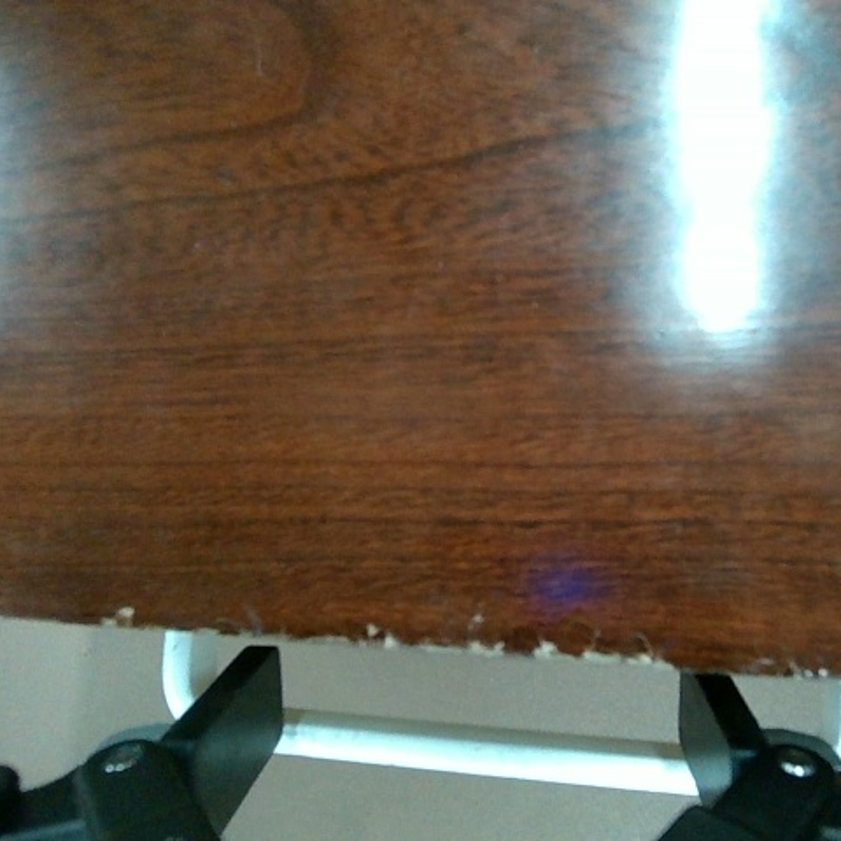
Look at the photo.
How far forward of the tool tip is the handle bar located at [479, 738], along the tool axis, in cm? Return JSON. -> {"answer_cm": 1.6}
